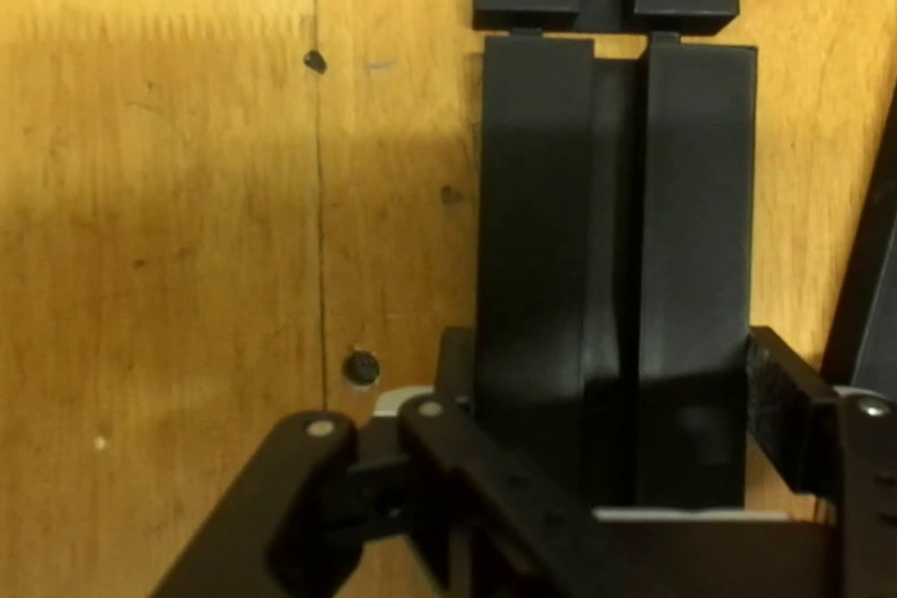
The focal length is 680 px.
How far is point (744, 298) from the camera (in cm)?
15.6
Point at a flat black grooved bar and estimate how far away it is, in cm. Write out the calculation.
Location: (698, 208)
Edges: (641, 275), (750, 278)
Size in the image = √((750 - 641)² + (278 - 275)²) = 109 px
Actual size ≈ 2.5 cm
Distance = focal length × actual size / size in the image = 680 × 2.5 / 109 = 15.6 cm
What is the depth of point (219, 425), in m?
0.17
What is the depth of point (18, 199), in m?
0.17
